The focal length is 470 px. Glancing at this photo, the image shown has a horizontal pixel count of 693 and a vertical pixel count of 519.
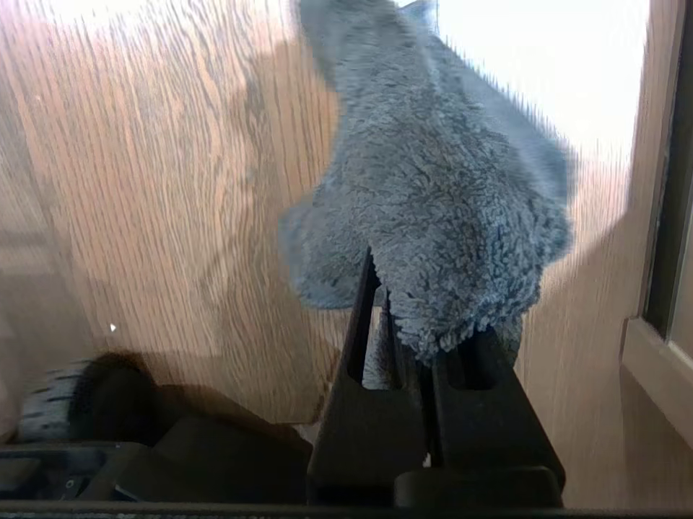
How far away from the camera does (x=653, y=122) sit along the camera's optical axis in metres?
0.421

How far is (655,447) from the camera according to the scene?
0.571 m

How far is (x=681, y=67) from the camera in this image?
0.390m

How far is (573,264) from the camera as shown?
47.9 centimetres

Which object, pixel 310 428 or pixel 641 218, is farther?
pixel 310 428

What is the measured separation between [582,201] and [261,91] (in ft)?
1.092

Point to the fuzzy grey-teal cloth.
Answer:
(435,201)

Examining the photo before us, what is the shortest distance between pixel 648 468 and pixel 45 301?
77.5 centimetres

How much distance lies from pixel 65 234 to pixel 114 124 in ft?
0.442

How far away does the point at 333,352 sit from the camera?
531mm

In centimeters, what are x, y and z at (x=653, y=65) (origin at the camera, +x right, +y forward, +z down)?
(28.1, 40.3, -17.8)

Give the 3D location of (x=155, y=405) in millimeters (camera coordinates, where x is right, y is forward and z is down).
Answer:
(-224, 548, 171)

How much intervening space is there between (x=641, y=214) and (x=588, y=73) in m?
0.156

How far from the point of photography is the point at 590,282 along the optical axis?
0.486 m

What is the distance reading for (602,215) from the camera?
18.01 inches

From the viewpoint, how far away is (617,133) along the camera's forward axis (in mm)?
426

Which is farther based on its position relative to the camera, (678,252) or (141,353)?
(141,353)

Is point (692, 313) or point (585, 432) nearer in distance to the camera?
point (692, 313)
